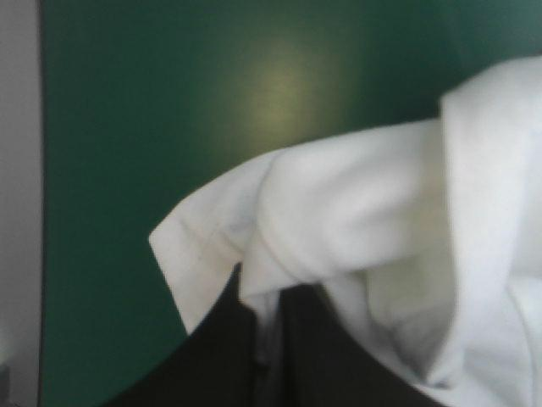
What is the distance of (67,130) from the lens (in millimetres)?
182

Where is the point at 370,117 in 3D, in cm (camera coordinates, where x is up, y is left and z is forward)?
(2.0, -3.2, 13.2)

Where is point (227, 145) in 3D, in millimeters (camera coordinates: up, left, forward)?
(14, 15, 154)

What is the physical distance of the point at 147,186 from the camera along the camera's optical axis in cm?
17.2

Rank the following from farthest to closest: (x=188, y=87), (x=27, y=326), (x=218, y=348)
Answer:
(x=27, y=326) → (x=188, y=87) → (x=218, y=348)

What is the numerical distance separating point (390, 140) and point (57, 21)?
14.0 centimetres

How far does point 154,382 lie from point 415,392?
3.9 cm

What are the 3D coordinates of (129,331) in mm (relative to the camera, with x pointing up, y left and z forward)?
(-69, 64, 195)

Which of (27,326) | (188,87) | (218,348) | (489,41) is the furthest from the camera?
(27,326)

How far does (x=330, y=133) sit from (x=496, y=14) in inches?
2.19

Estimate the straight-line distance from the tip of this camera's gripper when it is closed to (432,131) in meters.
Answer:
0.066

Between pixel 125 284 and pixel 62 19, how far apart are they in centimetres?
11.5

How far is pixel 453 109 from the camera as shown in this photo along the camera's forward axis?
4.77 inches

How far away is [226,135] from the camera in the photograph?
0.153 metres

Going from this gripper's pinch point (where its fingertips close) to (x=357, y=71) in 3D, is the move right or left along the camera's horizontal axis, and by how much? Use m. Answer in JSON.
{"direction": "right", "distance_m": 0.026}

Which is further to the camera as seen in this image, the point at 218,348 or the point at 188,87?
the point at 188,87

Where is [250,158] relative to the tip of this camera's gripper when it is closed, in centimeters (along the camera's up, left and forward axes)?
(4.0, 0.8, 3.1)

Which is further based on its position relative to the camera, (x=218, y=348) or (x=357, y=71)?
(x=357, y=71)

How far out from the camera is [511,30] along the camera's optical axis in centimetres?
11.5

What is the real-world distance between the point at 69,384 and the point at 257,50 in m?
0.196

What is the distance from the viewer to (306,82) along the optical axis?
0.138 m

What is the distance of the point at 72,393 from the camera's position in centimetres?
22.0

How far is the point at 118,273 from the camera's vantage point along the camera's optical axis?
0.621 ft

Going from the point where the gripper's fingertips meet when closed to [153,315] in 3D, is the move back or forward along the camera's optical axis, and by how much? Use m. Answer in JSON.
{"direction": "forward", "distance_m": 0.067}

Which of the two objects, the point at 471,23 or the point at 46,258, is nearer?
the point at 471,23

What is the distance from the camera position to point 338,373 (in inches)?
2.65

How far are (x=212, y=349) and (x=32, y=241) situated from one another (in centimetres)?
16.8
